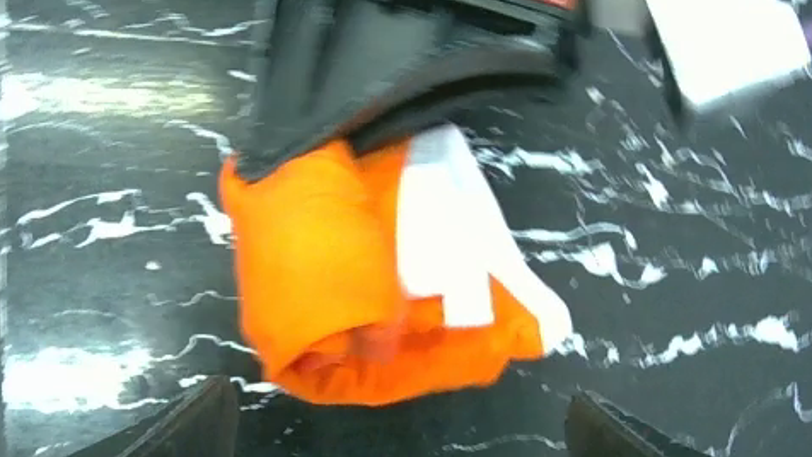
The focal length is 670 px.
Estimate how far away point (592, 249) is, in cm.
31.6
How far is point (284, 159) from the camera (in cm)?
23.2
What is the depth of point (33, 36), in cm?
25.3
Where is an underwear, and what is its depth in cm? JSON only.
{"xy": [388, 287], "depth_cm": 22.3}
